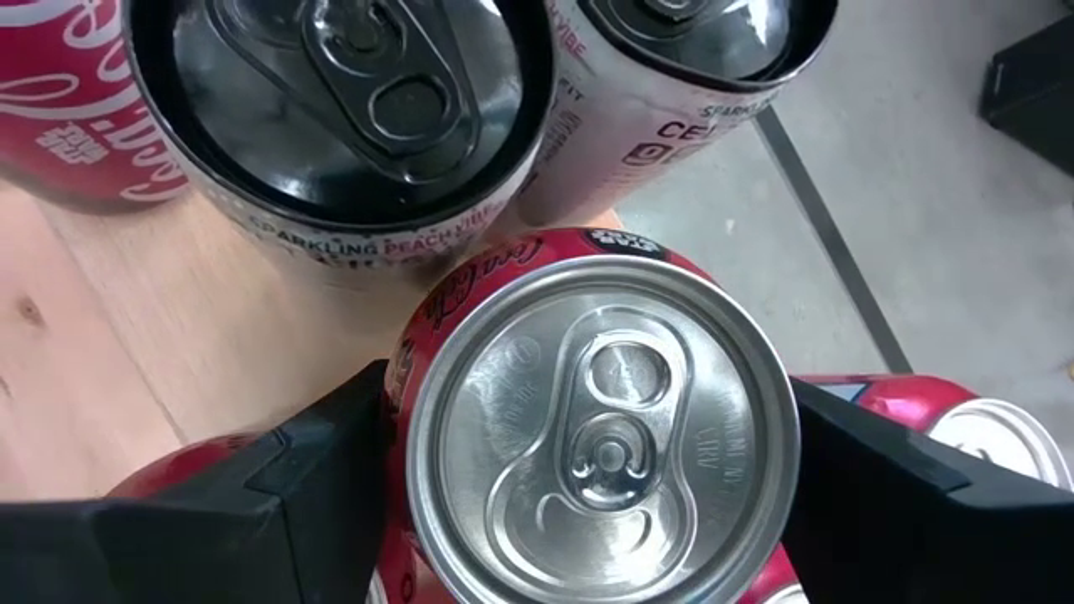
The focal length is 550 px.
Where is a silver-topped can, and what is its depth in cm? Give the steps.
Location: (594, 453)
Opposite edges: (396, 416), (796, 416)
Span in the image = 796 - 396 = 400 px
Actual span ≈ 5.8 cm
Depth = focal length * actual span / span in the image = 550 * 5.8 / 400 = 8.0 cm
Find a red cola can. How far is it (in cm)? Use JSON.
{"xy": [985, 426], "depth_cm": 13.7}
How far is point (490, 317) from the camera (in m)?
0.073
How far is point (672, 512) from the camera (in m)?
0.075
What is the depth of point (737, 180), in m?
1.487
